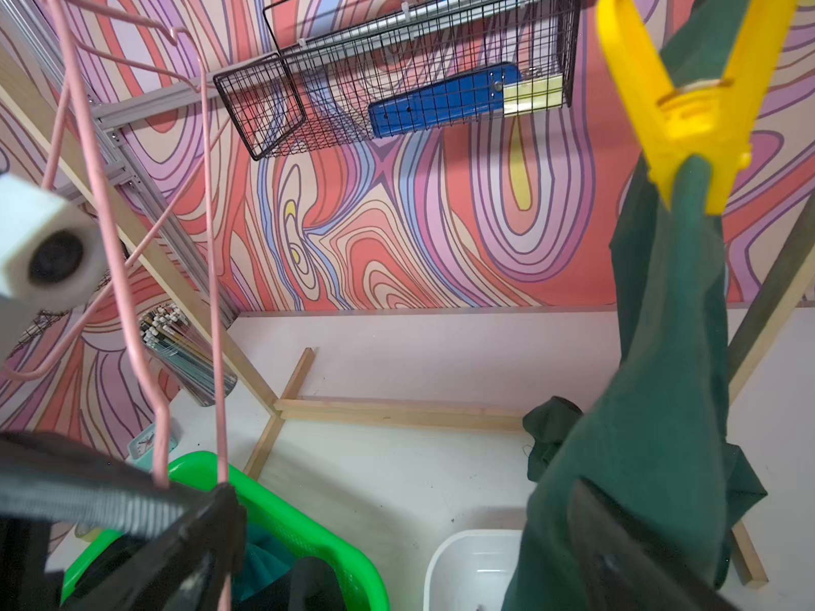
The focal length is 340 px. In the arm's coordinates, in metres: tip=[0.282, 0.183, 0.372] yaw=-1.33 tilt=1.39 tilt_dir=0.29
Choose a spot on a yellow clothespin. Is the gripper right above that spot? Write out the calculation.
Yellow clothespin: at (689, 106)
Going straight down, the gripper lands: below the image
Offset right in the image ≈ 0.070 m
Offset up in the image ≈ 0.034 m
Image right, in the arm's axes = (cos(yaw), sin(yaw)) = (cos(-1.33), sin(-1.33)) = (0.238, -0.971)
Image up, in the arm's axes = (-sin(yaw), cos(yaw)) = (0.971, 0.238)
Move = offset right · image right + offset up · image up = 0.070 · (0.238, -0.971) + 0.034 · (0.971, 0.238) = (0.050, -0.060) m
Target = tip + move = (0.282, 0.183) + (0.050, -0.060) = (0.332, 0.123) m
Length of the move = √(0.050² + (-0.060)²) = 0.078 m
Lined up (within 0.02 m)? 0.078 ≥ 0.02, so no
